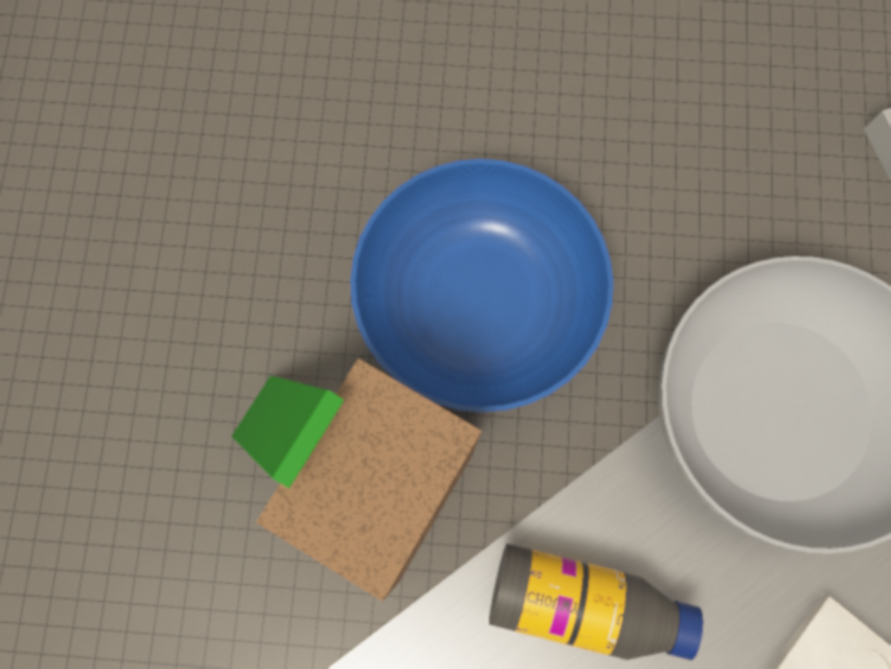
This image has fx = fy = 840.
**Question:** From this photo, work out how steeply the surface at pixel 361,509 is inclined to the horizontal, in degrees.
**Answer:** 0°.

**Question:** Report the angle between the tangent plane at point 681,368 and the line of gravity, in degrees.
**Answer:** 50°.

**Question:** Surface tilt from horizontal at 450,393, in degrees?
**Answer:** 56°.

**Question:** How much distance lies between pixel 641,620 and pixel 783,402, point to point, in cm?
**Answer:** 16.9 cm.

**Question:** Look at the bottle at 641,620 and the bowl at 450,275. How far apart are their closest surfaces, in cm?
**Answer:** 7.6 cm.

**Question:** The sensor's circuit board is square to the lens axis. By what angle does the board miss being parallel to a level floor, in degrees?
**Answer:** 13°.

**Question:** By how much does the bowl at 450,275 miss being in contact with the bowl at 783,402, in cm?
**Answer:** 3.7 cm.

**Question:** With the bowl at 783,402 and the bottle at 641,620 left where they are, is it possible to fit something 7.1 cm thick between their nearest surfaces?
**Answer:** Nope.

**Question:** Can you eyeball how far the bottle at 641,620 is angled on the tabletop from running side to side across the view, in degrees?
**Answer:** 14°.

